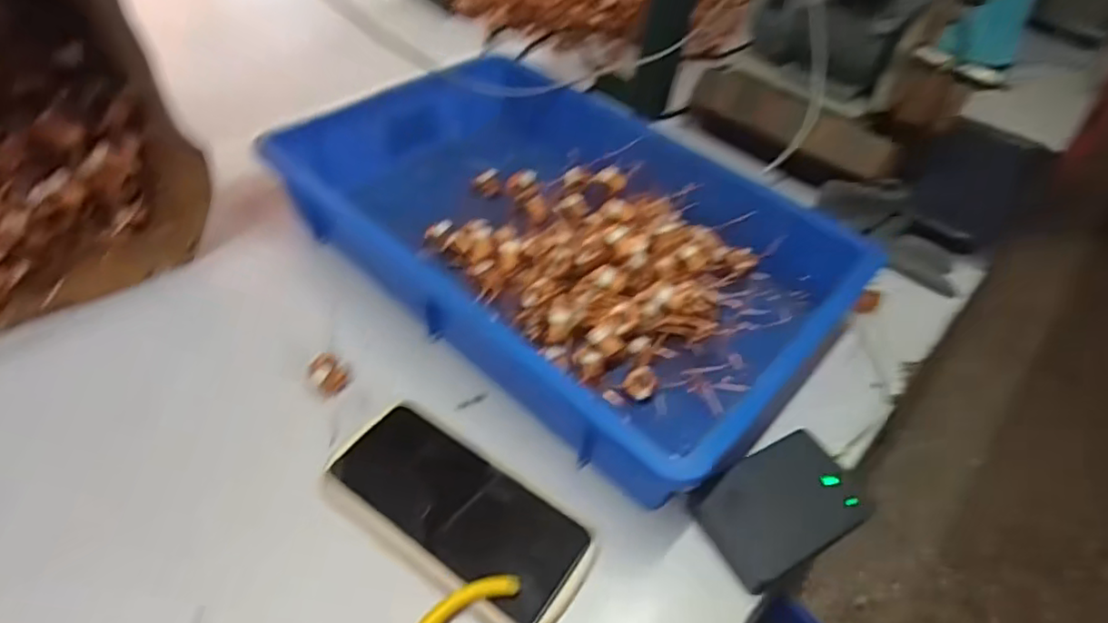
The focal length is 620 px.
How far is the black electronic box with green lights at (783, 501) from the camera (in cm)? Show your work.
Edge pixels: (717, 550), (839, 465)
Actual span ≈ 9.3 cm
Span in the image = sqrt((839 - 717)^2 + (550 - 465)^2) = 149 px
Distance = focal length * actual span / span in the image = 620 * 9.3 / 149 = 38.7 cm
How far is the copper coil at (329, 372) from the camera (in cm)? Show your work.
Edge pixels: (313, 359), (344, 389)
Actual span ≈ 3.1 cm
Span in the image = sqrt((344 - 313)^2 + (389 - 359)^2) = 43 px
Distance = focal length * actual span / span in the image = 620 * 3.1 / 43 = 44.7 cm
